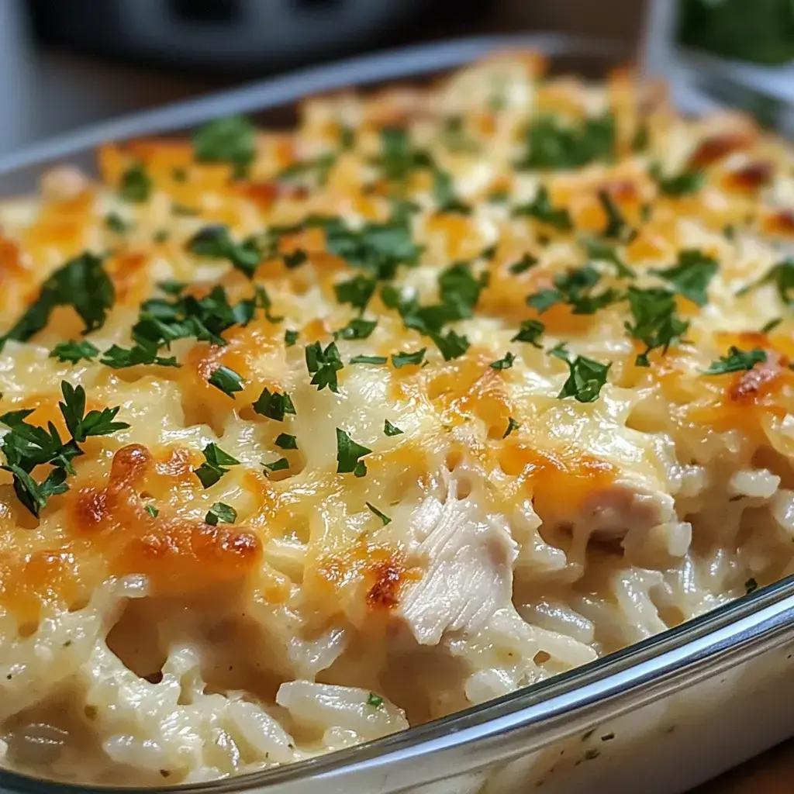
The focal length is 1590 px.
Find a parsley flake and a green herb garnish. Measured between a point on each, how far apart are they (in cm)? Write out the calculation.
Parsley flake: pixel (567, 143), depth ≈ 41.3 cm
Green herb garnish: pixel (227, 143), depth ≈ 41.8 cm
Offset in the image plane ≈ 8.9 cm
Depth offset = 41.8 − 41.3 = 0.5 cm
Total distance = √(offset in the image plane² + depth offset²) = √(8.9² + 0.5²) = 8.9 cm
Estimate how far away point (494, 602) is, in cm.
28.1
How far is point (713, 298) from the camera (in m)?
0.332
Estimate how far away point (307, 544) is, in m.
0.281
